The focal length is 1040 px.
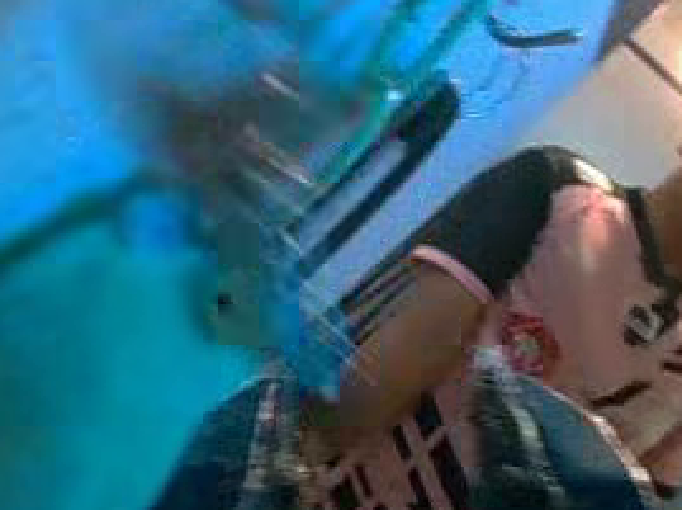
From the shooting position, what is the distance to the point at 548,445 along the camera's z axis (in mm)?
98

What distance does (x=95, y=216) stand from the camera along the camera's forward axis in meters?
0.14

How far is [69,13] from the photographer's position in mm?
100

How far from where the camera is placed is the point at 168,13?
0.382 ft

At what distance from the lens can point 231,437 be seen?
3.93 inches

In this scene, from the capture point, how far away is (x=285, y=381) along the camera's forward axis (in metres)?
0.11

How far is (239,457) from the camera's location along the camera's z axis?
9.7cm

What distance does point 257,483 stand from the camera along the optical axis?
0.09 m
